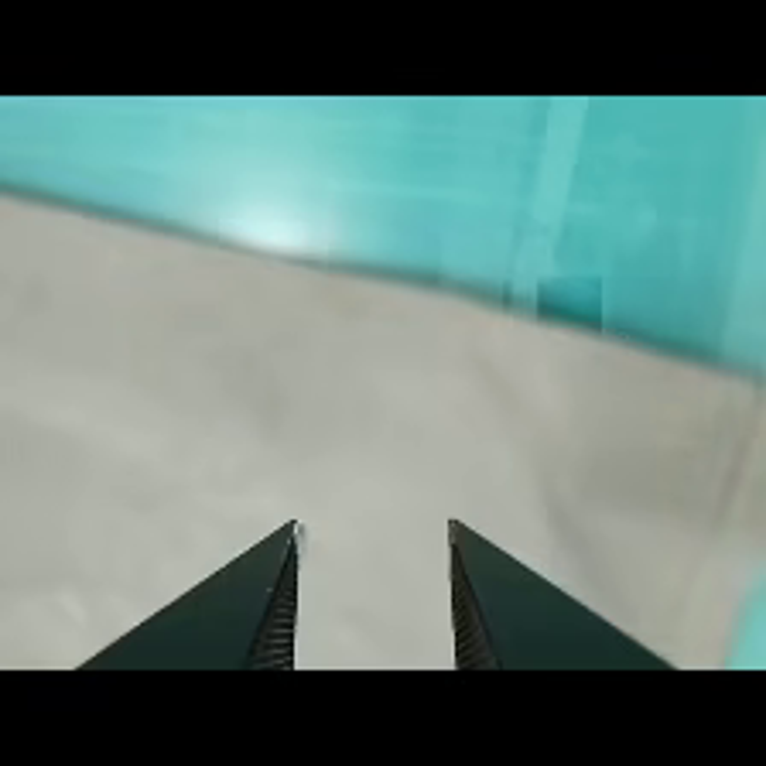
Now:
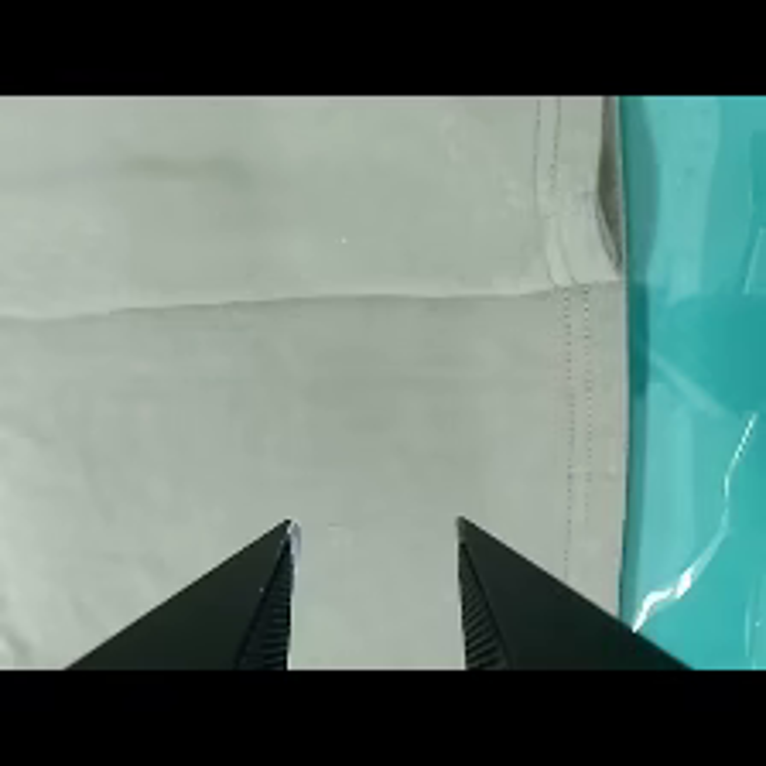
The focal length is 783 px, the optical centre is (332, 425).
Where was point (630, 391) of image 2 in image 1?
out of view
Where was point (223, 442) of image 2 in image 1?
out of view
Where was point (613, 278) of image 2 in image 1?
out of view
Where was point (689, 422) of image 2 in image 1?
out of view
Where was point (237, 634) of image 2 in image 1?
on the gripper
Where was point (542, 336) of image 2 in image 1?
out of view
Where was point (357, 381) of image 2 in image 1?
out of view
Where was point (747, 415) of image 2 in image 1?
out of view
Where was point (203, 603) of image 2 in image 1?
on the gripper
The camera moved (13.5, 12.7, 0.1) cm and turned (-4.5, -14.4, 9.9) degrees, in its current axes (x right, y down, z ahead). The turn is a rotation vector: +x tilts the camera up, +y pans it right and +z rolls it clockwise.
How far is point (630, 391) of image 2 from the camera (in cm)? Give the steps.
In image 1: out of view, so can't triangulate
Depth ≈ 27.8 cm
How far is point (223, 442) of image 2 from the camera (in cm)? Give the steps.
In image 1: out of view, so can't triangulate
Depth ≈ 35.7 cm
